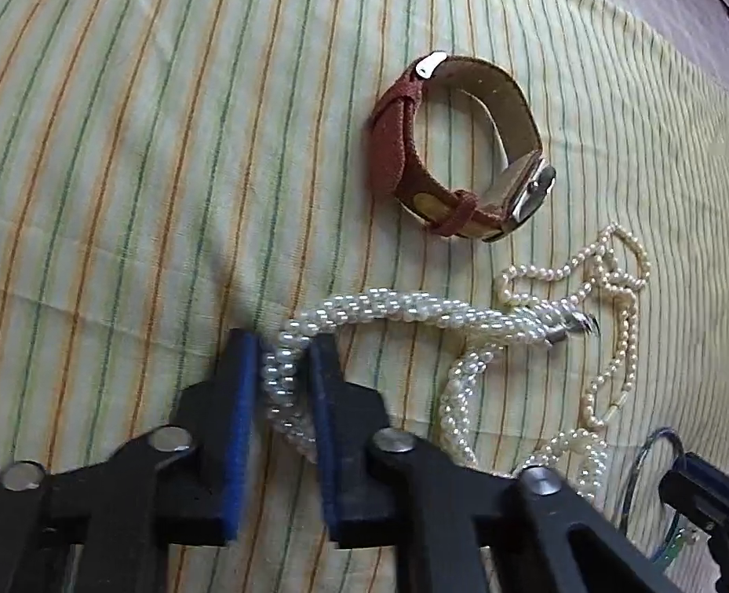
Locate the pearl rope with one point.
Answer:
[403,310]

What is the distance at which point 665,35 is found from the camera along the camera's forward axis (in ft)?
0.827

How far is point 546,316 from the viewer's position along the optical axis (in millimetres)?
155

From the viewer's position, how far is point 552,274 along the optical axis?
16.1 cm

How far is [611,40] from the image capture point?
0.686 feet

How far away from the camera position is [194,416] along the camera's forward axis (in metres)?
0.085

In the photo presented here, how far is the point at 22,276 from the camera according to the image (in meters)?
0.092

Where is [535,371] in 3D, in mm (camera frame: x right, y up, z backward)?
(58, -26, -155)

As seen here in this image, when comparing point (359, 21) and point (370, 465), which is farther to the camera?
point (359, 21)

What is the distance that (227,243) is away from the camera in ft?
0.376

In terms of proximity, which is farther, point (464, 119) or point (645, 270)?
point (645, 270)

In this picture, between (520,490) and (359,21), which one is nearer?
(520,490)

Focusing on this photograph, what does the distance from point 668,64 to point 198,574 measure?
338 mm

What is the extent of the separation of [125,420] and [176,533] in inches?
1.79

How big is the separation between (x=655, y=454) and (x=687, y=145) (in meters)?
0.170

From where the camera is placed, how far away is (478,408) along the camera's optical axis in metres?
0.143

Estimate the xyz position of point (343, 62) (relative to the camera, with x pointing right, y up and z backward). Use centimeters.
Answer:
(-0.5, 7.0, -13.4)

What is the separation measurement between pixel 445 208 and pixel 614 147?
0.118 m
